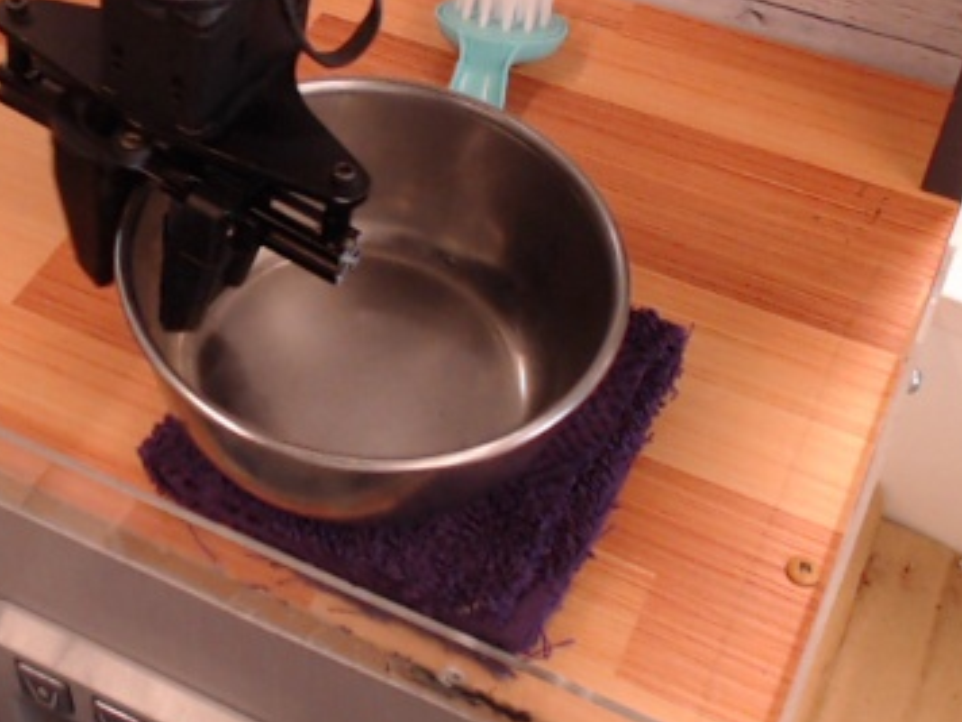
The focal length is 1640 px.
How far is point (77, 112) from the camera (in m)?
0.391
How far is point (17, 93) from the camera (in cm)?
40.6
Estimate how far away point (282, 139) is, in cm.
37.1
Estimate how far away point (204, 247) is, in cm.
38.2
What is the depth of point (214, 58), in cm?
35.7
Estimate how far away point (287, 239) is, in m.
0.379
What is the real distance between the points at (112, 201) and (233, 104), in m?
0.050
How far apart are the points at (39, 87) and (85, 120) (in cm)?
1.9
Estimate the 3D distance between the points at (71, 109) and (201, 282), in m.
0.052
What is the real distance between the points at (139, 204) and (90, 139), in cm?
3.8
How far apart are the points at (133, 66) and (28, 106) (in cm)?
5.3
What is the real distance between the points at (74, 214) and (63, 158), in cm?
1.8
